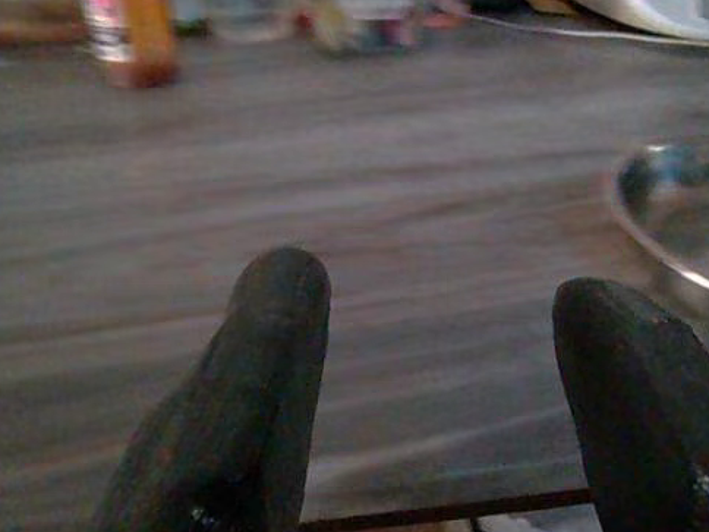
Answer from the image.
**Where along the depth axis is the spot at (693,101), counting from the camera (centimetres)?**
About 40 cm from the camera.

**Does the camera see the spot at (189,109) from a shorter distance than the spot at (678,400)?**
No

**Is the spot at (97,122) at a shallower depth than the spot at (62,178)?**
No

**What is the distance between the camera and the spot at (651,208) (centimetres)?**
Close to 26 cm.

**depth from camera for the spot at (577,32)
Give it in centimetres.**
Estimated at 54 cm.

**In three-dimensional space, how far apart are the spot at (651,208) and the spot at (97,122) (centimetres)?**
32 cm or so.

